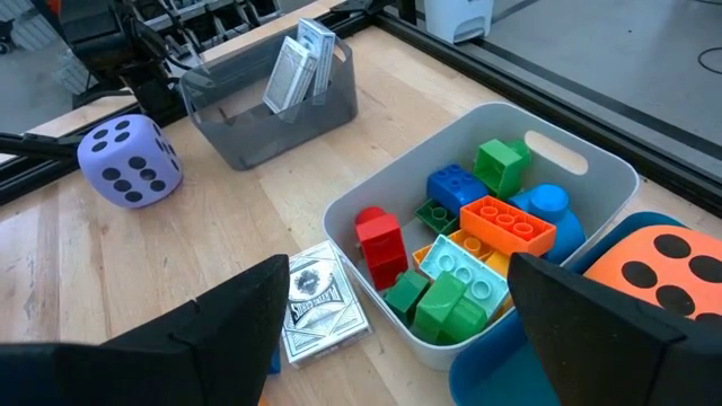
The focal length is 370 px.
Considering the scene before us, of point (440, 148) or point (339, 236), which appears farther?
point (440, 148)

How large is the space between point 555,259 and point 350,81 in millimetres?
291

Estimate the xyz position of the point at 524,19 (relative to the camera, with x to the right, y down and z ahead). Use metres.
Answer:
(0.941, -1.080, 2.106)

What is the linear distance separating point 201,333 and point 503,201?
0.983 ft

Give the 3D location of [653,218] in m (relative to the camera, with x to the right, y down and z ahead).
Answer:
(0.191, 0.009, 0.237)

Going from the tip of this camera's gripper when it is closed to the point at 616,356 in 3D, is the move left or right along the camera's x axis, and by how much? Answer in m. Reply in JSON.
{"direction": "right", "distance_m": 0.036}

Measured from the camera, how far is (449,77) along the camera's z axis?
0.485 metres

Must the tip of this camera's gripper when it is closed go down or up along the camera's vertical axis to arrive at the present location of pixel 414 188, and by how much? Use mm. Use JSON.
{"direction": "up", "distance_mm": 33}

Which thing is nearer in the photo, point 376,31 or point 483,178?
point 483,178

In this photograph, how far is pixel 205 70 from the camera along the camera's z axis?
0.515 meters

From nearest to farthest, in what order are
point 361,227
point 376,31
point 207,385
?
point 207,385 < point 361,227 < point 376,31

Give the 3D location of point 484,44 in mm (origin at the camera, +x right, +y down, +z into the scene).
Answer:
(679, -893, 2017)

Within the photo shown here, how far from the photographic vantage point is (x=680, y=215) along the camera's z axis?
0.987 ft

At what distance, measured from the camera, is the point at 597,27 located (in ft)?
6.294

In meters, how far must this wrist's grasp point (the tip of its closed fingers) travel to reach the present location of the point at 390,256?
0.172

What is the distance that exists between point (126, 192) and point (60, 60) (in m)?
2.685

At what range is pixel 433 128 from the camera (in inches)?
16.90

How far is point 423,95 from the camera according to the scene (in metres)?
0.471

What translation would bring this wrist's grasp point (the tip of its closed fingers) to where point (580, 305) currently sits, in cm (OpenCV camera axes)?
(3.4, 0.2, -3.5)

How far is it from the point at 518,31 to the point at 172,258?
223.6 centimetres

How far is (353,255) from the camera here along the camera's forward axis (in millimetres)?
305

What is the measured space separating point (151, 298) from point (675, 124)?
1.821 meters

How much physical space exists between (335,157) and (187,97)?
0.198m

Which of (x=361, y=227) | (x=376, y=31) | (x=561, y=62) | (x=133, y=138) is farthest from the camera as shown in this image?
(x=561, y=62)

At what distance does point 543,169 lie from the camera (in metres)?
0.309

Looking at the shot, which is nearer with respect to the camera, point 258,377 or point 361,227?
point 258,377

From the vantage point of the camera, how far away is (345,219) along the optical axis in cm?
28.8
